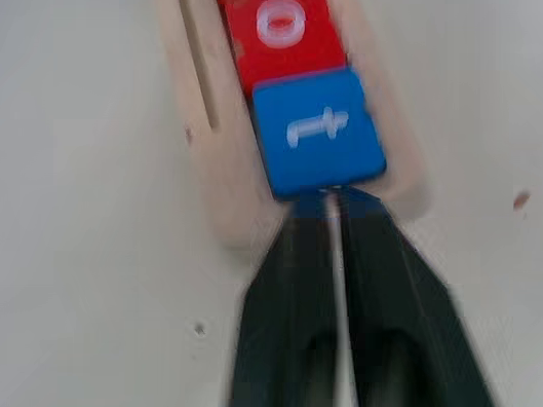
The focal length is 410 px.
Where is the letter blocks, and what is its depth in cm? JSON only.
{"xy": [296, 76], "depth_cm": 11.2}
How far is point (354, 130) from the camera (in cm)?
10.6
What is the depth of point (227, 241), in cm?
10.2
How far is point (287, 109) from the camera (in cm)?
10.7
